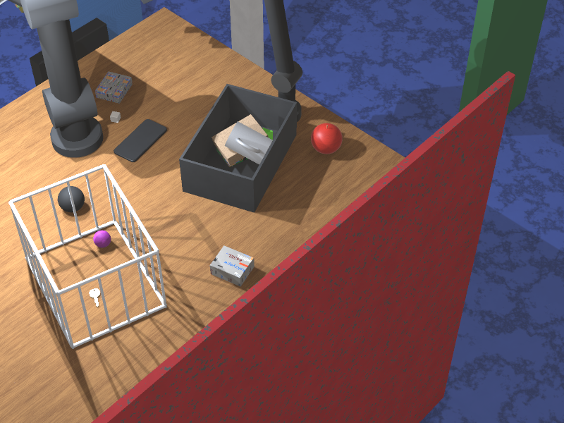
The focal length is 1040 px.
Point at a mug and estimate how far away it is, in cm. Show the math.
Location: (248, 142)
Edge pixels: (230, 133), (266, 152)
Apparent size = √((266 − 230)² + (152 − 133)²) = 41 px
True size ≈ 10.1 cm
Depth = focal length × true size / apparent size = 1040 × 10.1 / 41 = 256.2 cm
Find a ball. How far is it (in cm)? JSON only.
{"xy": [66, 199], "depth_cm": 257.3}
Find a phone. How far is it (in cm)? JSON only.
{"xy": [139, 140], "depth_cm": 277.8}
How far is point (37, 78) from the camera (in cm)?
397.2
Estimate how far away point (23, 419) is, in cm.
223.3
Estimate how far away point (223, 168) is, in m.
2.718
